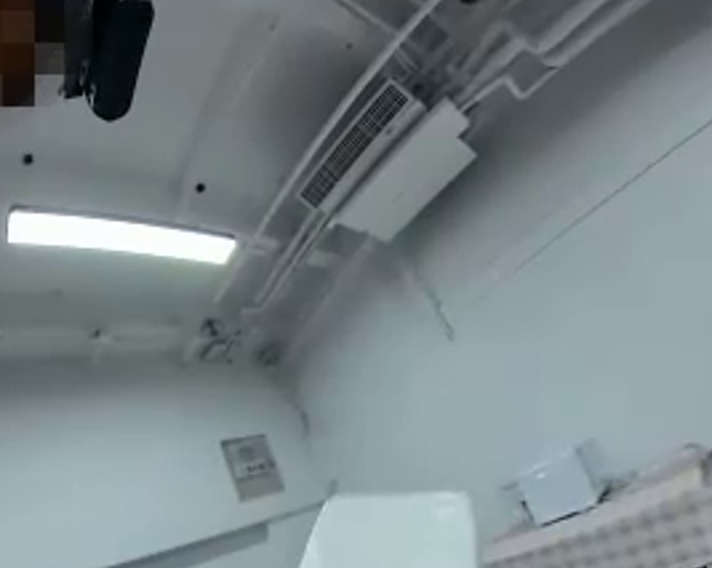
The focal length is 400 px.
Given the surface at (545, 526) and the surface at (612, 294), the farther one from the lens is the surface at (612, 294).
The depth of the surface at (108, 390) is 8.9 feet.
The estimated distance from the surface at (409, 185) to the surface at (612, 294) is 4.4 feet.
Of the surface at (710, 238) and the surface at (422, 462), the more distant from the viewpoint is the surface at (422, 462).
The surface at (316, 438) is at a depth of 11.5 feet.
